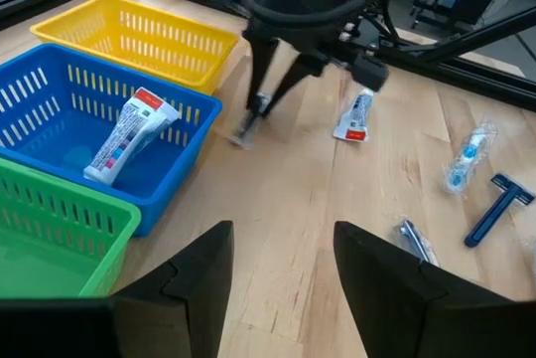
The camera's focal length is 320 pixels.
Q1. Can you see if the blue bin at (34, 112) is left of the fingertips? Return JSON.
A1. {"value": true}

Q2. how far is the white tube at (147, 115) off the gripper centerline, left or right, in millimeters? Return JSON. Count left as positive.
A2. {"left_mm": 94}

Q3. Compute the up-down displacement of the white tube at (147, 115) from the gripper's pointing axis in the tool frame. Give it in millimeters. Return JSON. Use signs: + is up.
A3. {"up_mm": 19}

Q4. how far ahead of the gripper tips is the blue bin at (34, 112) along its axis
Give it in millimeters. Return JSON.
A4. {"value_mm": 159}

Q5. Tell me the distance from the camera to the white tube at (147, 115). Give it in millimeters. Return JSON.
A5. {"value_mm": 244}

